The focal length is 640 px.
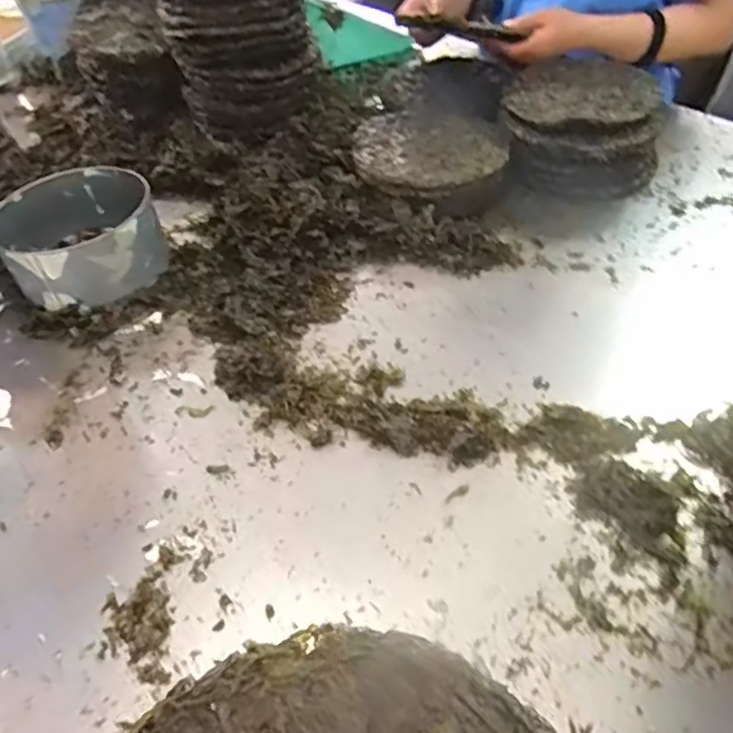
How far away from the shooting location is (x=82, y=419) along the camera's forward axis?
63.1 centimetres

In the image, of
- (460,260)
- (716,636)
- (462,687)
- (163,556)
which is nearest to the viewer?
(462,687)

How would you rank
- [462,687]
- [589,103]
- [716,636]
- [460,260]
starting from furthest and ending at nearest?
1. [589,103]
2. [460,260]
3. [716,636]
4. [462,687]

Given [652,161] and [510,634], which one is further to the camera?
[652,161]

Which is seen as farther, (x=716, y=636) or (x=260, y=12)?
(x=260, y=12)

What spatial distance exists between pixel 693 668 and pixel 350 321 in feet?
1.466

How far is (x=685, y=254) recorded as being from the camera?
77.1 centimetres

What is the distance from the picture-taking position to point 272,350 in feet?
2.201

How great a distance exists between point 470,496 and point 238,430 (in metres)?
0.228

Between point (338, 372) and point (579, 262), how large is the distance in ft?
1.079

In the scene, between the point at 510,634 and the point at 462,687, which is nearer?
the point at 462,687

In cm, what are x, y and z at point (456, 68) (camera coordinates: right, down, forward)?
(15.2, -50.6, 108.2)

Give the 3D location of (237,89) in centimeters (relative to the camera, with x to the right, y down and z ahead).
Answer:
(-18.2, -39.0, 89.7)

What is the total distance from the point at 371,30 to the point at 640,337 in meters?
0.861

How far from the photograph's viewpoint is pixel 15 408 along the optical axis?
651 mm

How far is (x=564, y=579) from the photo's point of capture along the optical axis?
0.491m

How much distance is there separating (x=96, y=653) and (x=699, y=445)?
52.4 cm

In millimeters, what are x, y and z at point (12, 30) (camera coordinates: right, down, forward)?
(-746, -709, 1342)

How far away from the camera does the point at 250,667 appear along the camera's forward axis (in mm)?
238

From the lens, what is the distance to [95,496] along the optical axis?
569 mm

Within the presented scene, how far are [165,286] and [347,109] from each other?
0.465 meters

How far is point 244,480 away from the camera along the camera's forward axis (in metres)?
0.570

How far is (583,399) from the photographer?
614 millimetres
